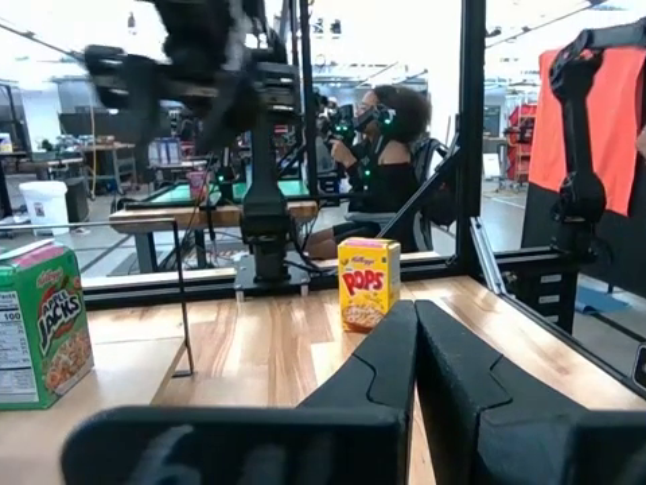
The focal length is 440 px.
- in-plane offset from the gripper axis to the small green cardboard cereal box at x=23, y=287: Left: 11.4 inches / down: 3.6 inches.
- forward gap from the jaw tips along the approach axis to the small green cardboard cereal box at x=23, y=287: 8.2 inches.
